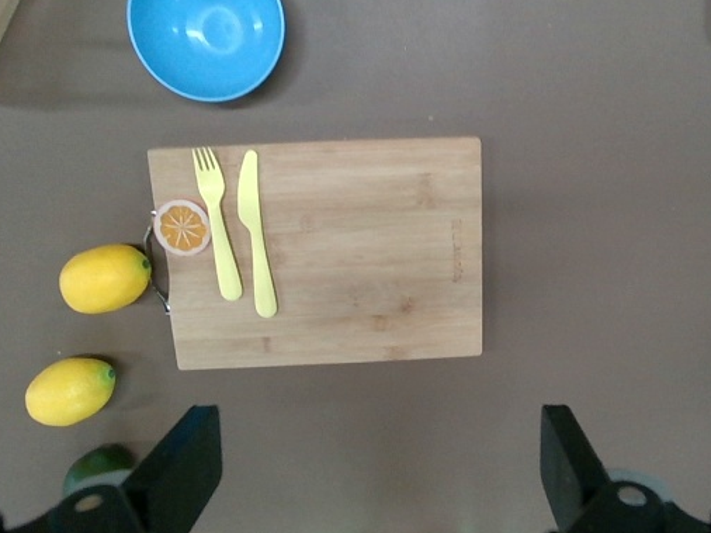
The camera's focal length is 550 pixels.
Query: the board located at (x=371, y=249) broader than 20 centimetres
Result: Yes.
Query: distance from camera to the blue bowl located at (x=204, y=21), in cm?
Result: 50.8
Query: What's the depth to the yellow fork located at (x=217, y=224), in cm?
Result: 54.7
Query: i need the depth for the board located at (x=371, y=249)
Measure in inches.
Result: 22.4
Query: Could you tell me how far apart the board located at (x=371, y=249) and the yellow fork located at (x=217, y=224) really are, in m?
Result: 0.158
